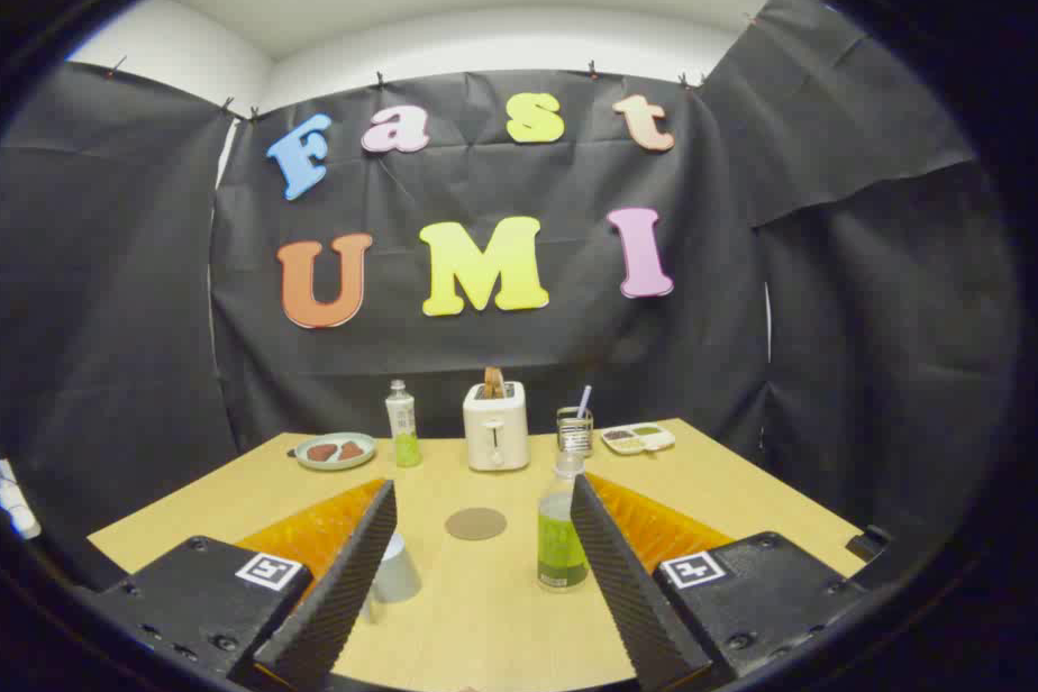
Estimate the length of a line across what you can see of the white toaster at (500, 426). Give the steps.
True span ≈ 11.8 cm
Edges: (465, 429), (526, 424)
Apparent span = √((526 - 465)² + (429 - 424)²) = 61 px
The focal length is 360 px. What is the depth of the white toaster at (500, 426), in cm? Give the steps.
Distance from the camera = focal length · true span / apparent span = 360 · 11.8 / 61 = 69.6 cm
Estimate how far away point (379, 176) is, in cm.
101.0
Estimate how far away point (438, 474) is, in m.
0.674
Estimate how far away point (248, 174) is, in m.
1.027
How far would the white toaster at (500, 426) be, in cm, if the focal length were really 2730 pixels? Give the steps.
Distance from the camera = focal length · true span / apparent span = 2730 · 11.8 / 61 = 528.1 cm
